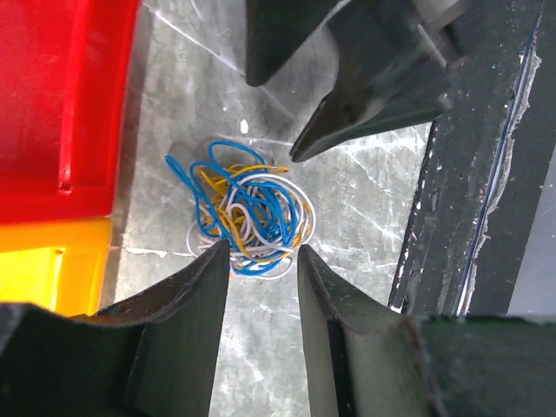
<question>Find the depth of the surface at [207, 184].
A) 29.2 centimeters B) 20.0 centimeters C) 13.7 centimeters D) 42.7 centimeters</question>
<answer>B) 20.0 centimeters</answer>
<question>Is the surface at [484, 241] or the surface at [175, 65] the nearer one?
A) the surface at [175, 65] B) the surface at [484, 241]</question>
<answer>A) the surface at [175, 65]</answer>
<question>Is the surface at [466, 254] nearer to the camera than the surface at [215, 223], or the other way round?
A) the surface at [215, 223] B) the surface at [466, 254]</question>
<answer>A) the surface at [215, 223]</answer>
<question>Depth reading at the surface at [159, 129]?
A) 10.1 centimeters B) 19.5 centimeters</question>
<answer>B) 19.5 centimeters</answer>
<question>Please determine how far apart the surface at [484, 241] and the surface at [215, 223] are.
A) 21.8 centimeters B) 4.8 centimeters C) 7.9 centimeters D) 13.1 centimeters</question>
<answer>A) 21.8 centimeters</answer>
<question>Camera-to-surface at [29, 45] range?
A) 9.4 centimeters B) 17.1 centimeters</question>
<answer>B) 17.1 centimeters</answer>
